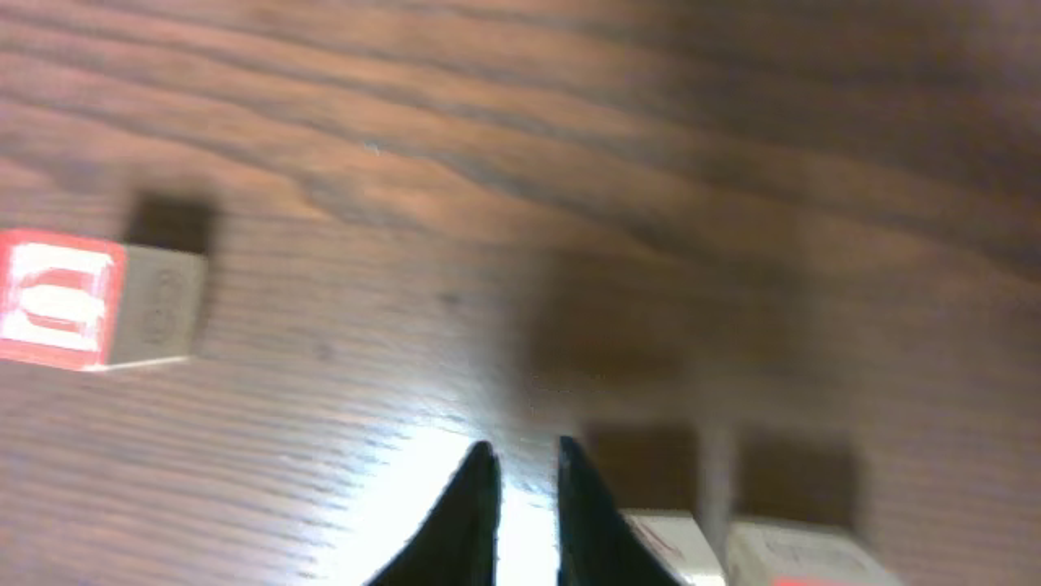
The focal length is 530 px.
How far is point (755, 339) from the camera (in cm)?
13.2
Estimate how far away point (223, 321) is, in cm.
14.9
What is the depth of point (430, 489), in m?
0.140
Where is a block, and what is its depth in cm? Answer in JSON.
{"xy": [103, 298], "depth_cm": 12.1}
